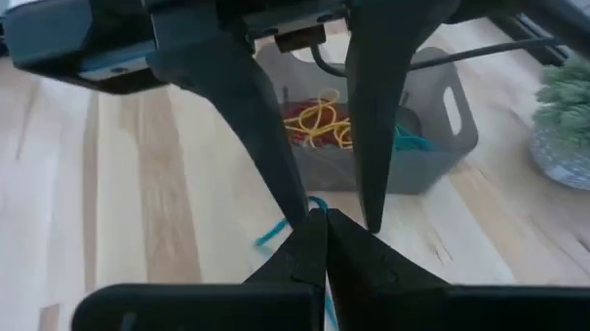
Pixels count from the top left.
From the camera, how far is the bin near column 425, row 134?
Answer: 0.362 meters
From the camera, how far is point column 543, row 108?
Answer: 0.284 meters
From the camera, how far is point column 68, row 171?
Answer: 0.339 meters
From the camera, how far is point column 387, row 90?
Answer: 0.101 meters
